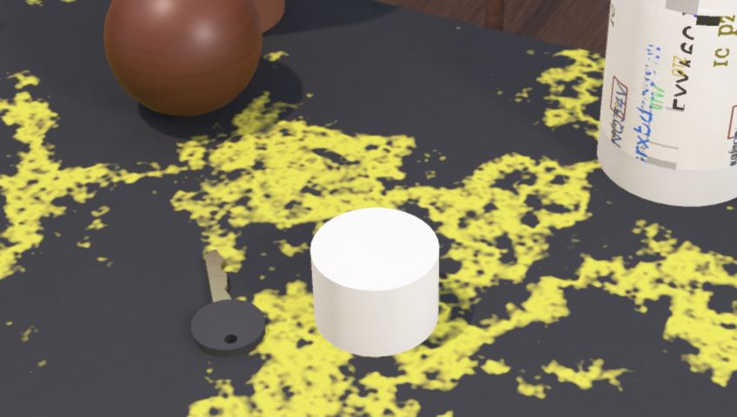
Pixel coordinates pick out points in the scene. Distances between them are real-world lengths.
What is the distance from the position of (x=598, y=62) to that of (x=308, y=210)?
0.140 metres

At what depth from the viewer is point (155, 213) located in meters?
0.495

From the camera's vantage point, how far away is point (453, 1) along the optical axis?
2439mm

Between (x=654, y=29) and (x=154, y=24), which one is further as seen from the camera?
(x=154, y=24)

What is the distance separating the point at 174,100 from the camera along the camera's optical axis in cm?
51.3

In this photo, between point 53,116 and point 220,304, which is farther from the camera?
point 53,116

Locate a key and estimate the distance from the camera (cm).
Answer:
(226, 317), 44.9 cm

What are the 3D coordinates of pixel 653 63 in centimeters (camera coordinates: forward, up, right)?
(46.4, 4.6, 9.0)

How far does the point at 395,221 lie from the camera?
0.446 m

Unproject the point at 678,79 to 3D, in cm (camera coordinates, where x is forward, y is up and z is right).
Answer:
(46.2, 4.1, 9.8)

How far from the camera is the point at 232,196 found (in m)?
0.501

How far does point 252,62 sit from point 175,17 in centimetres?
3.5

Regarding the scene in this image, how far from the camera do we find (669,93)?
466mm

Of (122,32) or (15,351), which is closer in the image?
(15,351)

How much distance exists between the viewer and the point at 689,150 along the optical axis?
477mm

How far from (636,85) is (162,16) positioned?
0.162m

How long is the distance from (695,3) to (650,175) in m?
0.068

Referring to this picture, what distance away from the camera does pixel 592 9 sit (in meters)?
2.408
